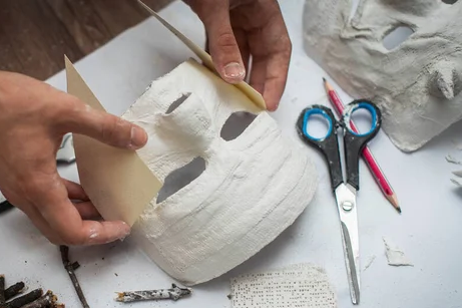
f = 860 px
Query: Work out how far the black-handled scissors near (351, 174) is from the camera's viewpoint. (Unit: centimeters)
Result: 87.2 cm
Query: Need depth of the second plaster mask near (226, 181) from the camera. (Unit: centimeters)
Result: 78.8 cm
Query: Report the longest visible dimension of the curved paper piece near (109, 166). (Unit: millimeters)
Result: 163 mm
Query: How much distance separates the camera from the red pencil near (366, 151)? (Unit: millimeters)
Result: 894 mm
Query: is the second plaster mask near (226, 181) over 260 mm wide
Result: No
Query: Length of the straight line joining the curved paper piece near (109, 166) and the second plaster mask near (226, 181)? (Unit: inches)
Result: 4.3 in
